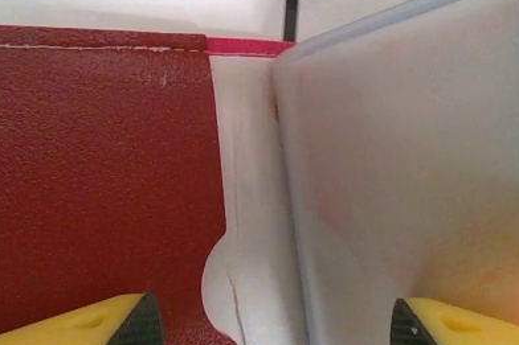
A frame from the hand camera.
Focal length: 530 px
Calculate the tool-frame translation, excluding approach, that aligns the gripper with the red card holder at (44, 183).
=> Left: 0.042 meters, up: 0.022 meters
